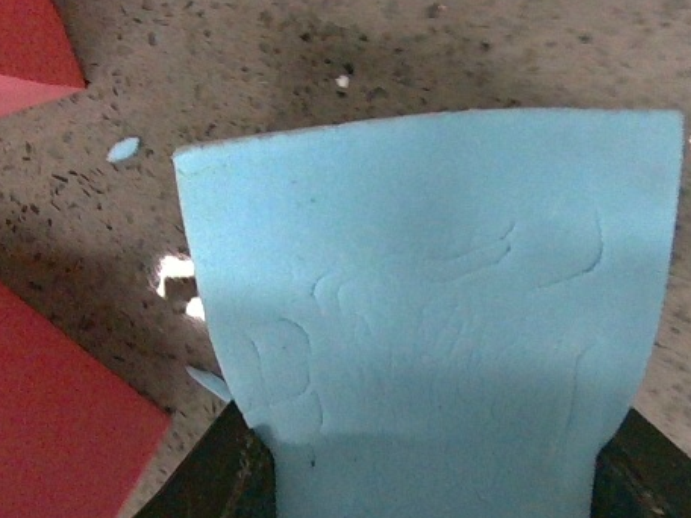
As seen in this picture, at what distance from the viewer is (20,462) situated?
104 mm

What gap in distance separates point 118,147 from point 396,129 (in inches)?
3.46

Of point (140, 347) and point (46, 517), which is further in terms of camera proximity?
point (140, 347)

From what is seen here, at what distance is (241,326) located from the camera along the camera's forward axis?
2.91 inches

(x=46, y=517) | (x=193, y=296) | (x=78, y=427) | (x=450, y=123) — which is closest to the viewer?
(x=450, y=123)

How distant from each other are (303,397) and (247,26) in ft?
0.30

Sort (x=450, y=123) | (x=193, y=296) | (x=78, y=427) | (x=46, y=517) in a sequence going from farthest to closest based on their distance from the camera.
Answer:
1. (x=193, y=296)
2. (x=78, y=427)
3. (x=46, y=517)
4. (x=450, y=123)

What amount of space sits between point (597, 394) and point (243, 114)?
3.76 inches

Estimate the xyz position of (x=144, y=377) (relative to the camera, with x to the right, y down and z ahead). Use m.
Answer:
(-0.048, 0.029, 0.146)

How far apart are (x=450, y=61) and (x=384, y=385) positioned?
0.09m

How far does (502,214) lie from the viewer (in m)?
0.07

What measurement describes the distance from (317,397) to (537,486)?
0.03 m

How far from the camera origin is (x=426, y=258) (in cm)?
7.1

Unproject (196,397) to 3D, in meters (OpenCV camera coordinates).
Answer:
(-0.036, 0.034, 0.147)

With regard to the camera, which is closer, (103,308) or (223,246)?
(223,246)

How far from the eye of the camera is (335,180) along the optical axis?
70mm

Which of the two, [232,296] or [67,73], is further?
[67,73]

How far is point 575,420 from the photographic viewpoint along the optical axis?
0.07 m

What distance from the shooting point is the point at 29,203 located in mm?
139

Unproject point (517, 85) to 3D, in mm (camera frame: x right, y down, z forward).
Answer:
(39, -40, 137)

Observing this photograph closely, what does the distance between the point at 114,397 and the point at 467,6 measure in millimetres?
119

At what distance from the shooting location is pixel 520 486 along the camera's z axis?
0.08 metres

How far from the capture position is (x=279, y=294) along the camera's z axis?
7.3 centimetres
